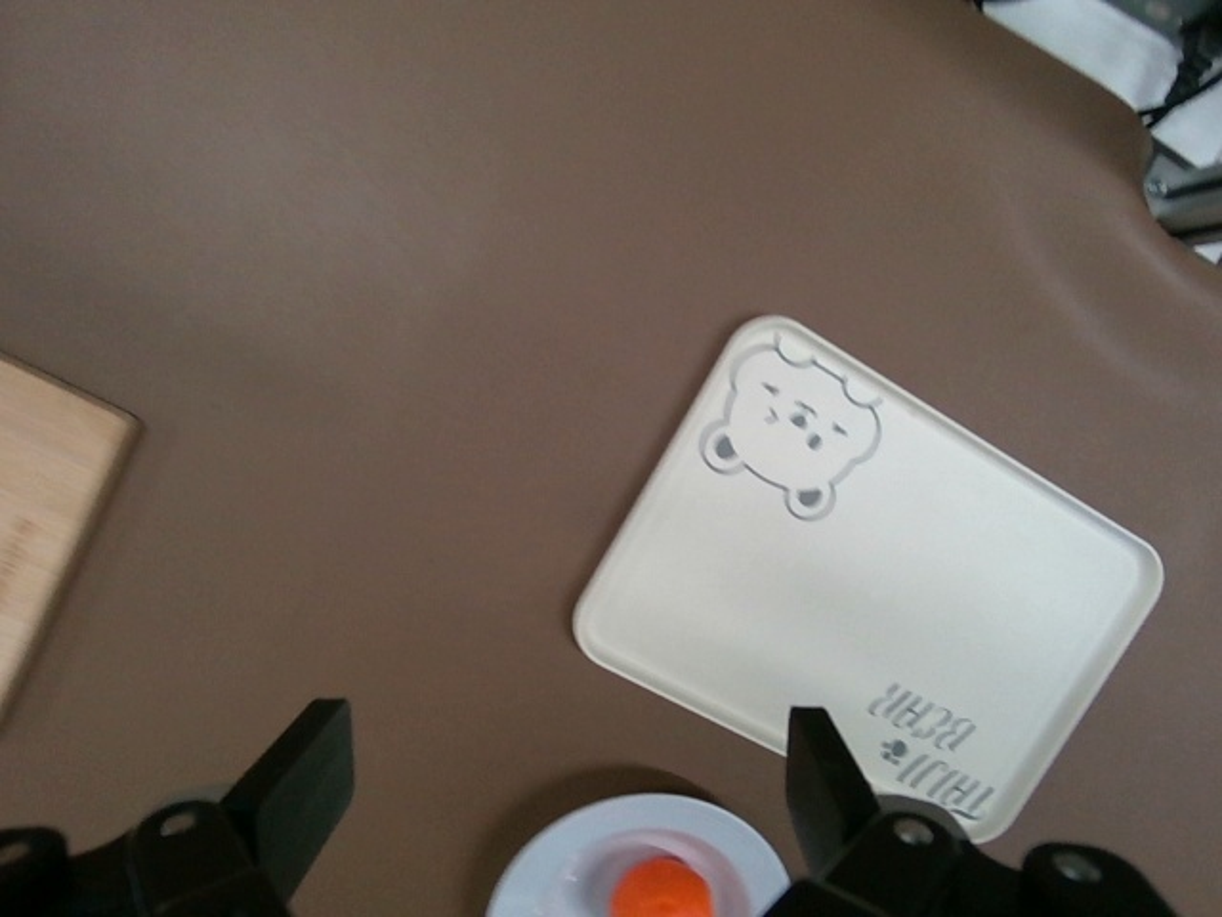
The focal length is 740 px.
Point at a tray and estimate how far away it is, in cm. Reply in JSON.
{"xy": [829, 549], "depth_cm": 52.0}
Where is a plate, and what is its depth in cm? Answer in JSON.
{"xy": [566, 874], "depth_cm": 51.9}
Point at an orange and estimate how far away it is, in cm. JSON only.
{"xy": [663, 887], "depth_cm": 50.5}
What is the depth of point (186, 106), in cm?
44.0
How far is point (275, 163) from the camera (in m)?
0.45
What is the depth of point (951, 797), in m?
0.56
